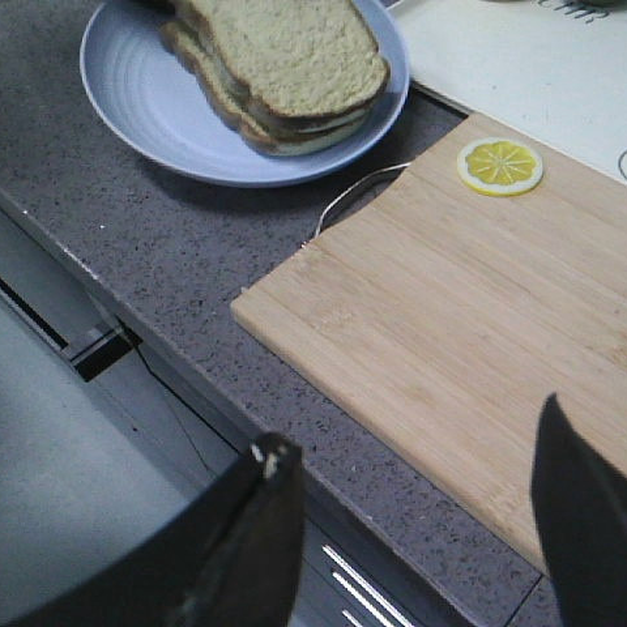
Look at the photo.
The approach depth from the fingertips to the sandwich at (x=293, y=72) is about 0.370 m.
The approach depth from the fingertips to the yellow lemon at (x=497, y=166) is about 0.341 m.
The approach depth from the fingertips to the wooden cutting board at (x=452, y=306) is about 0.244 m.
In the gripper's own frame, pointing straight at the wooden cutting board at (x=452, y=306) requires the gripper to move down.
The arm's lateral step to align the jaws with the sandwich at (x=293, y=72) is 0.079 m left.
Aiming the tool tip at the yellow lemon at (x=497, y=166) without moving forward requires 0.059 m right and 0.002 m up.
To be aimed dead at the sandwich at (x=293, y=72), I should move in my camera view up.
